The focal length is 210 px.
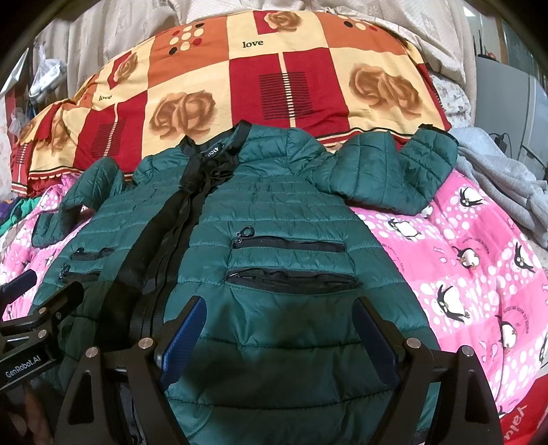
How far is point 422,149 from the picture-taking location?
0.33 meters

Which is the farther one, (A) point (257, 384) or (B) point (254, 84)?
(B) point (254, 84)

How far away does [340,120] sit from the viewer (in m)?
0.41

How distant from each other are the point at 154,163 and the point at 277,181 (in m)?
0.32

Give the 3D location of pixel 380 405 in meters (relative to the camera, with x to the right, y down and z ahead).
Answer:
(0.067, 0.104, 0.093)

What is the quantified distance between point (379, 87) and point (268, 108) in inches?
11.41

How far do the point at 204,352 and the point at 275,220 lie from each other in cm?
15.6

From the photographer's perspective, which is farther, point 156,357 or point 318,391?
point 318,391

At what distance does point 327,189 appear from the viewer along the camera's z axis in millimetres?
315

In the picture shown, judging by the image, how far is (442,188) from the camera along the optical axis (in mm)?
291

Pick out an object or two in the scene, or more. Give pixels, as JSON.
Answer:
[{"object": "grey garment", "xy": [503, 185]}, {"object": "pink penguin blanket", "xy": [480, 246]}]

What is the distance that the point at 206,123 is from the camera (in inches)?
16.96

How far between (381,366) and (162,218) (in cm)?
27.0

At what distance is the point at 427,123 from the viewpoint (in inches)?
13.81

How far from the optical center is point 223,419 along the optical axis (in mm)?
93

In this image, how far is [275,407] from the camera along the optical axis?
0.10 meters

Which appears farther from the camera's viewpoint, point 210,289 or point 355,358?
point 210,289

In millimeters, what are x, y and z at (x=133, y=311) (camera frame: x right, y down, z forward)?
(-120, 58, 142)
